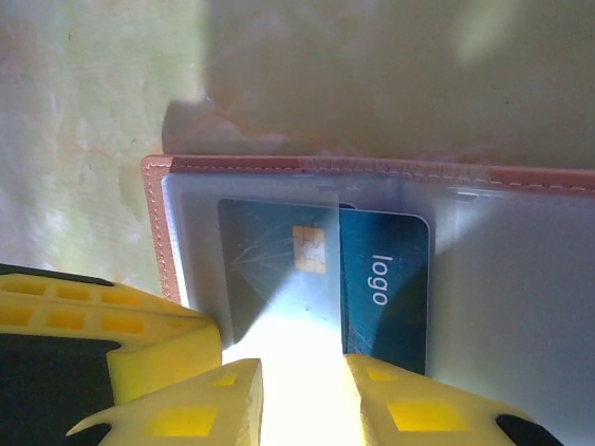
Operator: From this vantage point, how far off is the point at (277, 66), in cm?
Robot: Close to 9.9 centimeters.
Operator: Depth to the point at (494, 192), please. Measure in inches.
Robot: Roughly 3.1 inches.
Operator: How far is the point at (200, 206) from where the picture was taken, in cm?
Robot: It's roughly 11.5 centimeters from the lens.
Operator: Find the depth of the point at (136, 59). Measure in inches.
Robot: 4.9 inches.
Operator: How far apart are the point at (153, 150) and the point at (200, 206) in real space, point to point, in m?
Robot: It comes to 0.032 meters.
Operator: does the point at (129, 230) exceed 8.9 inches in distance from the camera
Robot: Nope.
